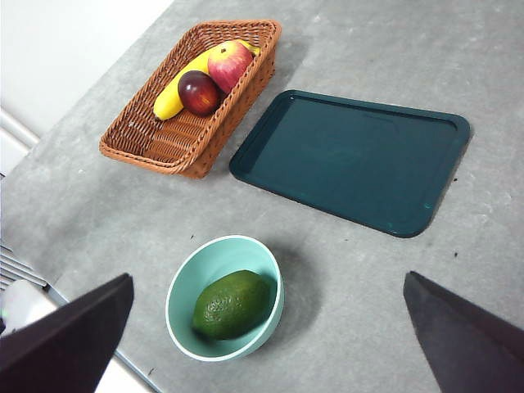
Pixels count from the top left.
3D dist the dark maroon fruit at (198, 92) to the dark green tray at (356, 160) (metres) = 0.255
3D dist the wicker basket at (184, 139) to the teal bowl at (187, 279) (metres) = 0.261
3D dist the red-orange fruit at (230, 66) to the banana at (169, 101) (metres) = 0.119
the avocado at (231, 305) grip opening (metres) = 0.056
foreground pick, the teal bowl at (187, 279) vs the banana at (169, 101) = teal bowl
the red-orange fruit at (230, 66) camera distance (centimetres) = 53.0
